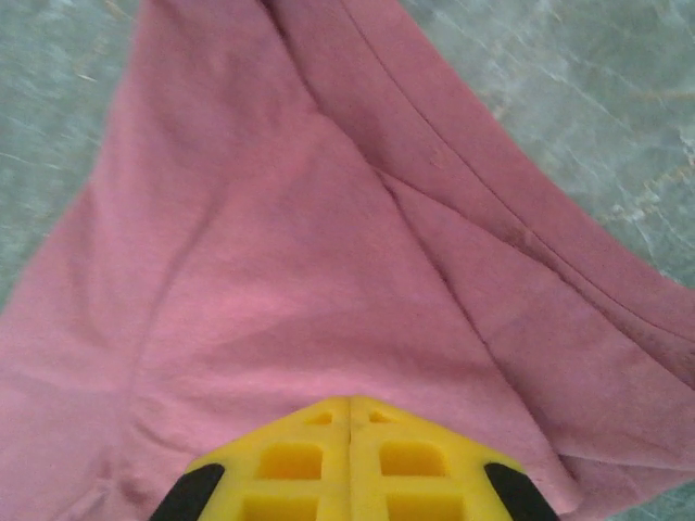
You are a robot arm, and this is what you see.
i need the depth for the t-shirt at (282, 250)
A: 0.164m B: 0.075m C: 0.778m D: 0.357m
A
What's the camera's distance to point (466, 468)?
A: 0.037m B: 0.062m
B
Distance of point (186, 124) from the lens?
A: 0.084m B: 0.160m C: 0.303m D: 0.045m
B
